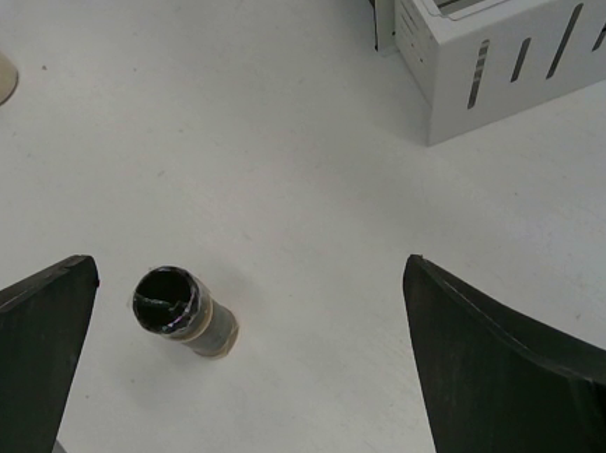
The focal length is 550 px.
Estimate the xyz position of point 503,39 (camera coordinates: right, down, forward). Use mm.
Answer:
(127, -119, 351)

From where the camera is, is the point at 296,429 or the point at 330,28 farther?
the point at 330,28

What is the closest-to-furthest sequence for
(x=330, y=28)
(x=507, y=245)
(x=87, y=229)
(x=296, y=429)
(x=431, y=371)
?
(x=431, y=371) < (x=296, y=429) < (x=507, y=245) < (x=87, y=229) < (x=330, y=28)

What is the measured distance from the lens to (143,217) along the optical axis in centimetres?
46.5

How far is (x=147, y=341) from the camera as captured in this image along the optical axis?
423 mm

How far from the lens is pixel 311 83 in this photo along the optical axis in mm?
490

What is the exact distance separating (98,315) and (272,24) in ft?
1.025

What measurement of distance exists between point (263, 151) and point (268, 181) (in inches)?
1.16

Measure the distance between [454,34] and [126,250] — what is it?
0.993 feet

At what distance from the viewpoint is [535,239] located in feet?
1.336

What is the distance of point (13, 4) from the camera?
0.598 m

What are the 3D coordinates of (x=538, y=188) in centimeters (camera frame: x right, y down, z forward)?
(17.7, -2.9, 42.1)

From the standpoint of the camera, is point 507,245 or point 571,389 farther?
point 507,245

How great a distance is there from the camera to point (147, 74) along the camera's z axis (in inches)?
20.64

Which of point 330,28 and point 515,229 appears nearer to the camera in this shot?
point 515,229

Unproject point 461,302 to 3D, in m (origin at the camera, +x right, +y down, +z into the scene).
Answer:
(0.031, 0.015, 0.110)

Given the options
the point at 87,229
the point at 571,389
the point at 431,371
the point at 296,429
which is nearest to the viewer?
the point at 571,389

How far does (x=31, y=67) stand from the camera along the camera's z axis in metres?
0.555

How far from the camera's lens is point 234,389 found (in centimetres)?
39.9

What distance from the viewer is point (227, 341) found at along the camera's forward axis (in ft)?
1.315

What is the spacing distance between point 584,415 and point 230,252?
38.4cm

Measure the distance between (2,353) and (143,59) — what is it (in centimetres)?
48.8

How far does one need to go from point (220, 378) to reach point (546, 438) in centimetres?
35.0
